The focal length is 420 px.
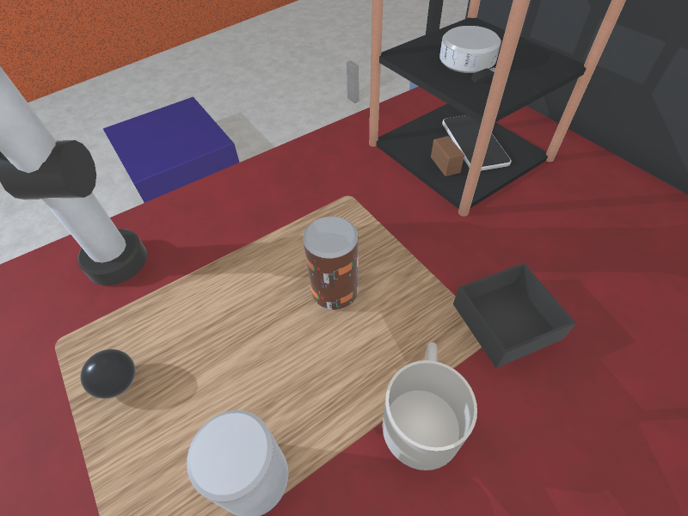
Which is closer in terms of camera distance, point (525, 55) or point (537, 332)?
point (537, 332)

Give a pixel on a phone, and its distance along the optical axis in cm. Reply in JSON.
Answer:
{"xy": [467, 138], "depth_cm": 76.9}

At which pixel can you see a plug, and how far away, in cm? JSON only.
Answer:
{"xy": [483, 75], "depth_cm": 59.9}

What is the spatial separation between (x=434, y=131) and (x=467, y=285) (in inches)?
15.11

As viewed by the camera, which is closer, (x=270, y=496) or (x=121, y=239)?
(x=270, y=496)

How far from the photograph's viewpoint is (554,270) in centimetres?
60.1

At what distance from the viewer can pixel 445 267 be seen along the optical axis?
0.611 metres

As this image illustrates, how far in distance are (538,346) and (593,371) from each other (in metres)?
0.071

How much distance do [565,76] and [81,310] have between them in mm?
768

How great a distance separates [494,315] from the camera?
555mm

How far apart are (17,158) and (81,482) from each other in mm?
354

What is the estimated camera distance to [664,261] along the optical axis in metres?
0.606

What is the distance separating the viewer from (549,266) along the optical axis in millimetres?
606

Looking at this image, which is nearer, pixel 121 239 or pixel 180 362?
pixel 180 362

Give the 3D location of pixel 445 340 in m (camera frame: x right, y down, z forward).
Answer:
(0.132, 0.107, 0.537)

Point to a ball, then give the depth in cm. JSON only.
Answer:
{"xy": [107, 373], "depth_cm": 46.9}

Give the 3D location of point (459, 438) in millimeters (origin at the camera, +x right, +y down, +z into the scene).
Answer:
(126, 197, 454)

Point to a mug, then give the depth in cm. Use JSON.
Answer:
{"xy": [427, 413], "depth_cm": 47.7}

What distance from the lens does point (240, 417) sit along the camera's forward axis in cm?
37.6

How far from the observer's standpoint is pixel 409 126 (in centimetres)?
81.2

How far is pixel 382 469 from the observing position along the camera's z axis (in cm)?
44.6
